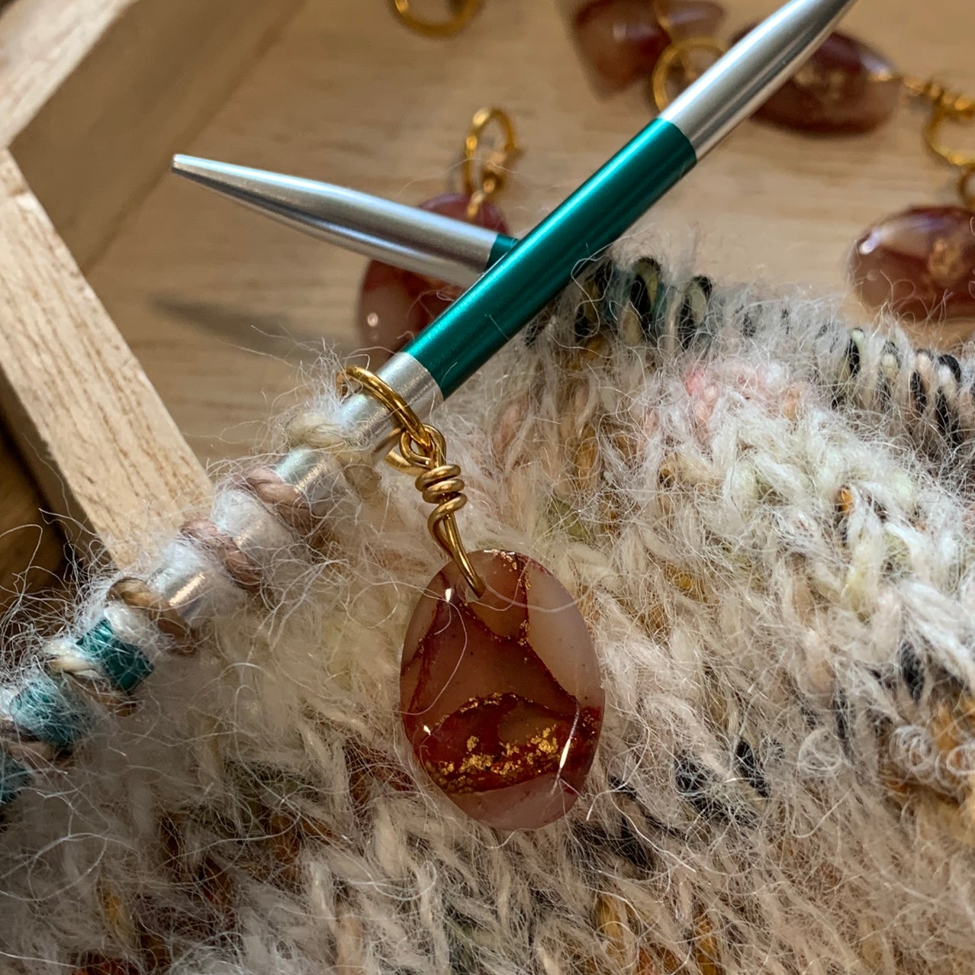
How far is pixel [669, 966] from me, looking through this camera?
0.122 m

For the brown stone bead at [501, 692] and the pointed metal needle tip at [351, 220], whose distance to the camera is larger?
the pointed metal needle tip

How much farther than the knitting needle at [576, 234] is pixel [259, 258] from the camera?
0.039 m

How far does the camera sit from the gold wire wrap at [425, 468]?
0.125 m

